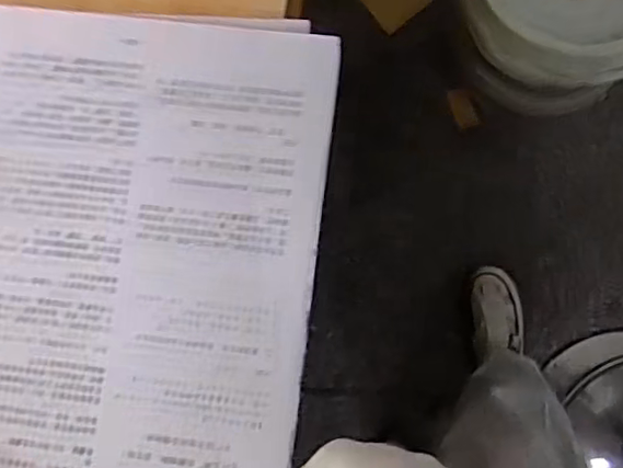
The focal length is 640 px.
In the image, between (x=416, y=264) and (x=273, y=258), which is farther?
(x=416, y=264)

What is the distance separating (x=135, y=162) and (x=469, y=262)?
82.9 cm

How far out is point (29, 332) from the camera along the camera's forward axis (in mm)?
379

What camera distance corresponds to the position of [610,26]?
2.182 ft

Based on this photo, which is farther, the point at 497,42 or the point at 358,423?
the point at 358,423

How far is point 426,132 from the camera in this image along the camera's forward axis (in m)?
1.13

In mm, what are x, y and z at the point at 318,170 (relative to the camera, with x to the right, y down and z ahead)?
(4, -35, 351)

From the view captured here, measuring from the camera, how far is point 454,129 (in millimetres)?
1131

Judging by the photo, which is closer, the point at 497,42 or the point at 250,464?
the point at 250,464

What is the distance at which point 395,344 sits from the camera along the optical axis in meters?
1.13

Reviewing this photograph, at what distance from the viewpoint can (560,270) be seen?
1142 millimetres

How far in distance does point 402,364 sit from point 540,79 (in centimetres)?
60.0

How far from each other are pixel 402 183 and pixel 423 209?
60 millimetres

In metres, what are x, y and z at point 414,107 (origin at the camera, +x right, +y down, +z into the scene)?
(0.185, -0.226, 1.122)

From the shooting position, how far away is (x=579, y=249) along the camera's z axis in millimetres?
1131

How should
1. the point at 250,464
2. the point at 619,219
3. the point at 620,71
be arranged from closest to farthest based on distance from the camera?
the point at 250,464 < the point at 620,71 < the point at 619,219

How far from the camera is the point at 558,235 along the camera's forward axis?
114.0 centimetres

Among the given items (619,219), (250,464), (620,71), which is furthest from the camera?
(619,219)

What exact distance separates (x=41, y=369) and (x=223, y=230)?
5.10 inches

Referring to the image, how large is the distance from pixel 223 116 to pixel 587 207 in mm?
943

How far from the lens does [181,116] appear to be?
14.36 inches

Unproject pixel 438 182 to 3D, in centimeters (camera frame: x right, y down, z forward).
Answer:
(22.7, -9.2, 111.6)

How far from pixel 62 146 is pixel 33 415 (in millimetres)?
151
